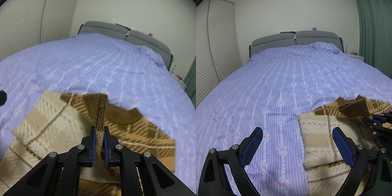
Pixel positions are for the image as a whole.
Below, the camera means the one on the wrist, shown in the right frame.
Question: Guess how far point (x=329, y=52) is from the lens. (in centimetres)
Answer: 103.7 centimetres

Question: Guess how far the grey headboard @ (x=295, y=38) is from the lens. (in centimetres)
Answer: 147.6 centimetres

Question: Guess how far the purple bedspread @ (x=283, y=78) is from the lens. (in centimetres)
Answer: 49.0 centimetres

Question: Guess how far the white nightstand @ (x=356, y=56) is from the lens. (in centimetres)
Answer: 155.5 centimetres

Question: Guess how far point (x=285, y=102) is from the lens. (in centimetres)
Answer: 32.2 centimetres

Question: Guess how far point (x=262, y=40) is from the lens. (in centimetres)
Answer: 146.4 centimetres

